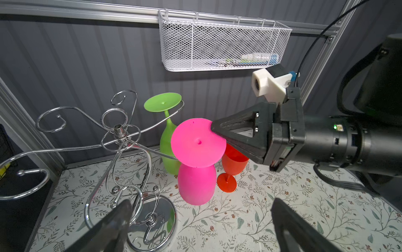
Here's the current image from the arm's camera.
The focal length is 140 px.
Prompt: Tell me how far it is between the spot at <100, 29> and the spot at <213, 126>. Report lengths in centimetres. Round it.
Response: roughly 41 cm

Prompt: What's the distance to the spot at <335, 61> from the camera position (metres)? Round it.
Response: roughly 0.66 m

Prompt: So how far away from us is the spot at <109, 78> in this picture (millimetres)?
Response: roughly 447 mm

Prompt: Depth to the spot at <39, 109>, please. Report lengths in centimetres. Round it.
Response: roughly 43 cm

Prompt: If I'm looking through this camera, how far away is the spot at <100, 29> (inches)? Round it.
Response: roughly 15 in

